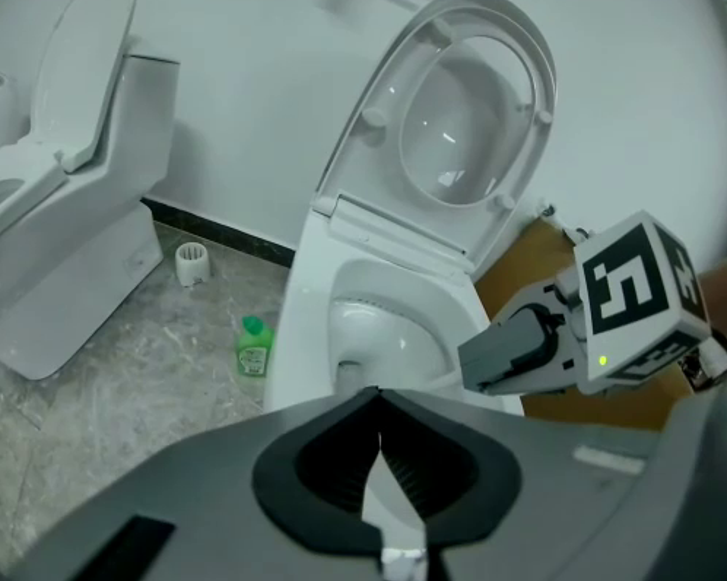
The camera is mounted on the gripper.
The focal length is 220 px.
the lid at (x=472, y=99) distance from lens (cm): 31.5
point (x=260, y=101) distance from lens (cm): 46.7
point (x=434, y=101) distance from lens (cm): 31.2
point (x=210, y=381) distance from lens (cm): 47.1
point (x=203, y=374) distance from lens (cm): 47.3
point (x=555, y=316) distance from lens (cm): 15.5
